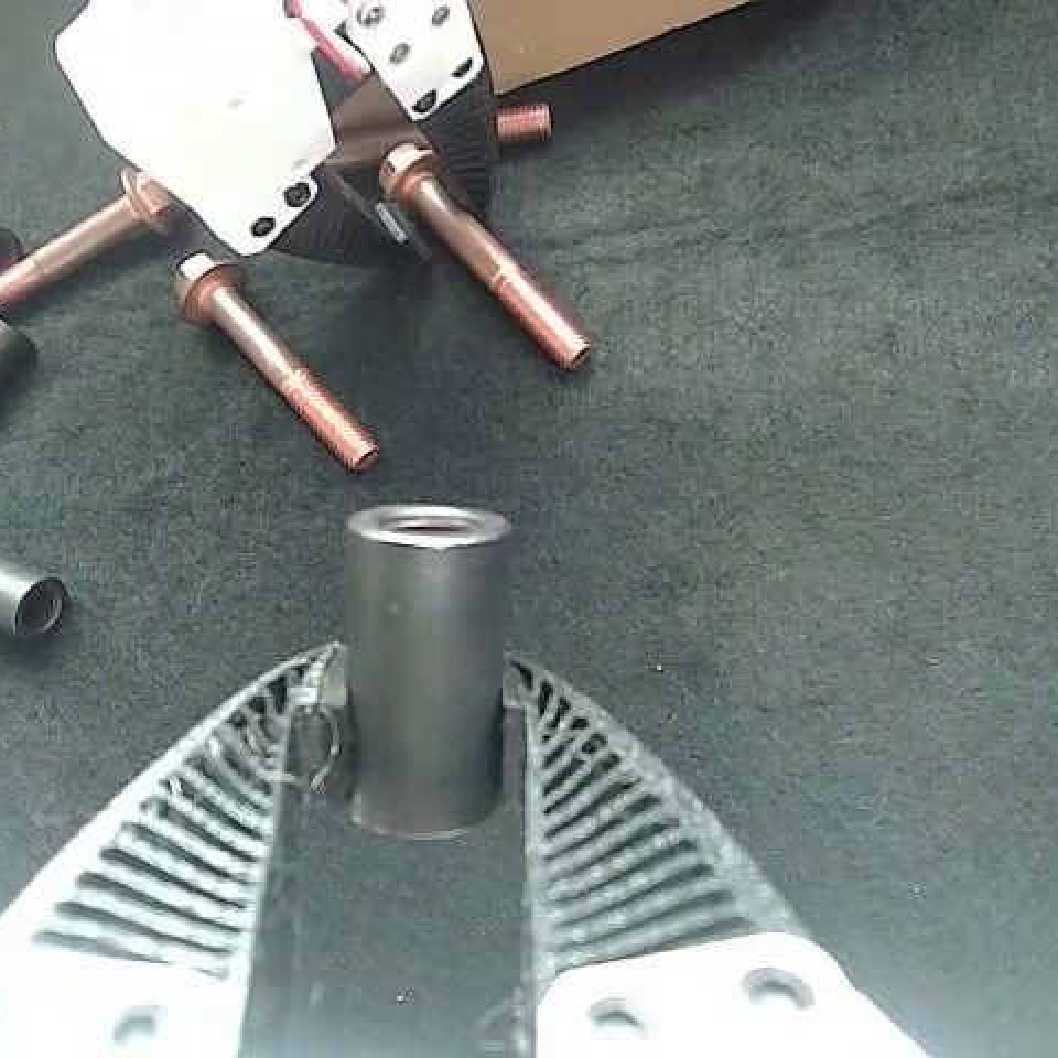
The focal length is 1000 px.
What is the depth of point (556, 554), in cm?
24.3
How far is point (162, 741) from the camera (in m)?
0.26
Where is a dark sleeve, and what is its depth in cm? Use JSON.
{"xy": [426, 664], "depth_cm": 11.5}
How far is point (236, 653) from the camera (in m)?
0.26
